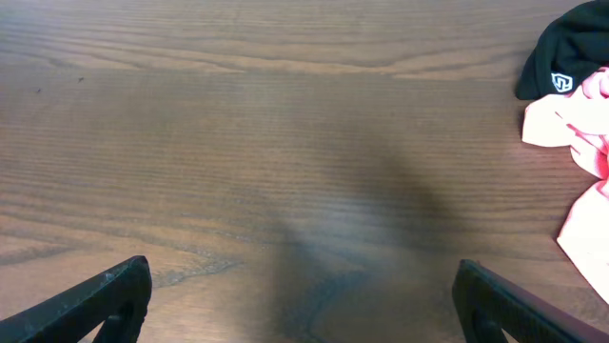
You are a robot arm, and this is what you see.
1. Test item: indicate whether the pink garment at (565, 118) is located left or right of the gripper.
right
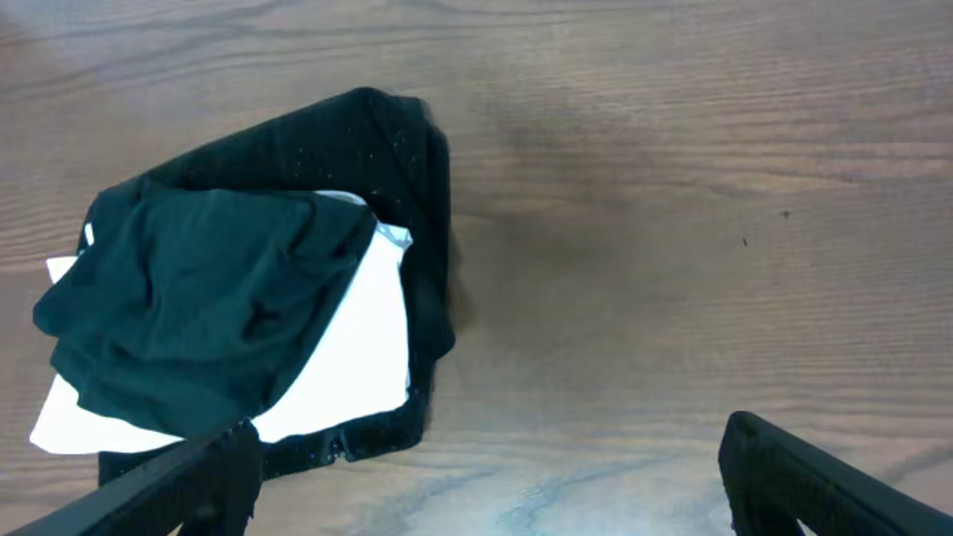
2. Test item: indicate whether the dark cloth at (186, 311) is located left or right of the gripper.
left
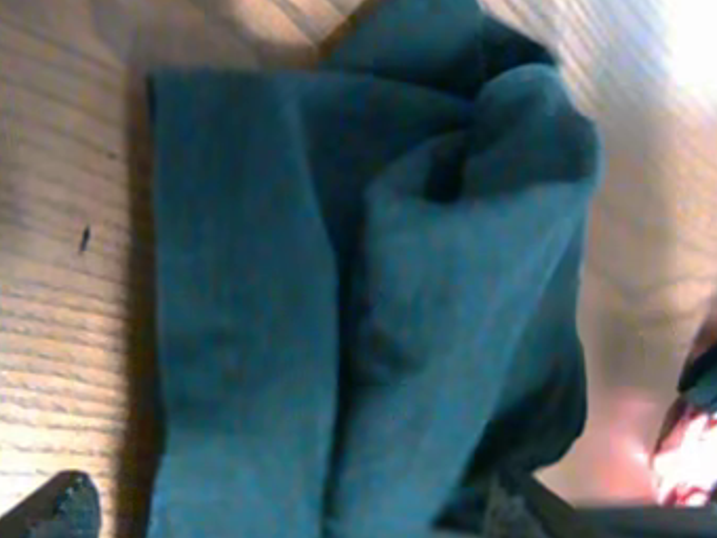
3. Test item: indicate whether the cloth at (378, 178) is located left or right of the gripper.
right
